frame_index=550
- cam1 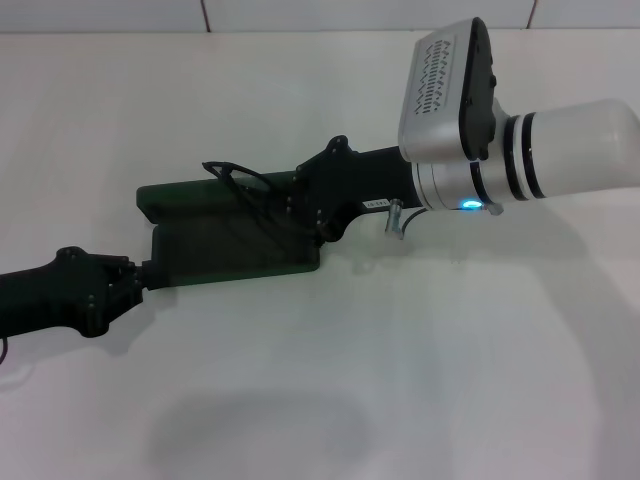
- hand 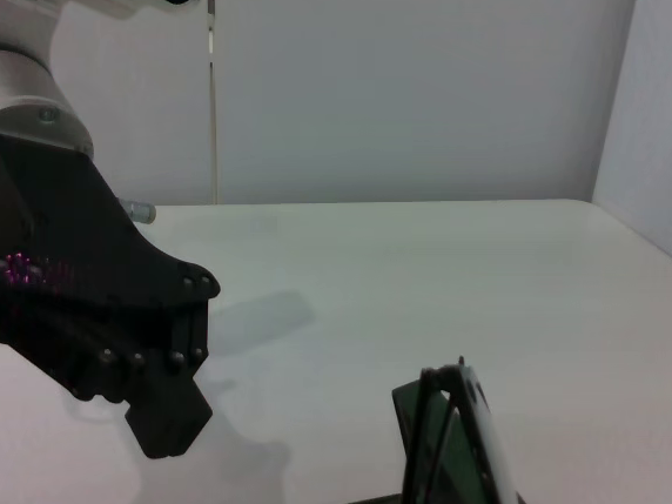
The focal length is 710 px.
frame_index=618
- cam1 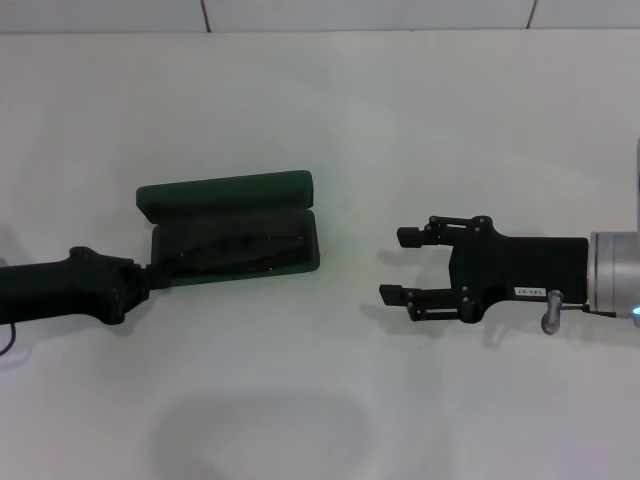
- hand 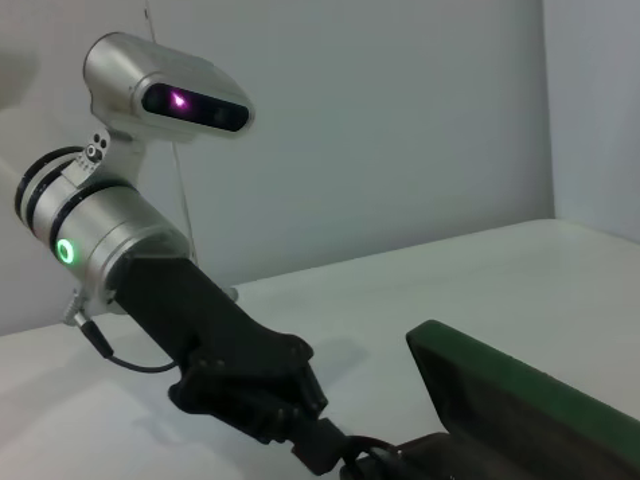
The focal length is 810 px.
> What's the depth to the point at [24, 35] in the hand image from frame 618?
0.693 m, roughly.
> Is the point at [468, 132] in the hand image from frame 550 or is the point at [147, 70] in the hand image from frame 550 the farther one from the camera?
The farther one is the point at [468, 132] in the hand image from frame 550.
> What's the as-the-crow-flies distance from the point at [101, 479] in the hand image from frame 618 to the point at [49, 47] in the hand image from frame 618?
Straight line: 0.391 m.
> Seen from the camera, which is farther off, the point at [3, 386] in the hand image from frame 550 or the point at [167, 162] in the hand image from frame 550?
the point at [167, 162] in the hand image from frame 550
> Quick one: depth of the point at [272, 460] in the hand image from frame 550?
The point at [272, 460] in the hand image from frame 550 sits about 0.379 m away.
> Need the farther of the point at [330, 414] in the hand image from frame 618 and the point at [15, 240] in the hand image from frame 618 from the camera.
The point at [15, 240] in the hand image from frame 618, I'd say.
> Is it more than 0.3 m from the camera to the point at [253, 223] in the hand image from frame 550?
Yes.
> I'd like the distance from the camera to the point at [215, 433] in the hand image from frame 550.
About 0.394 m from the camera.
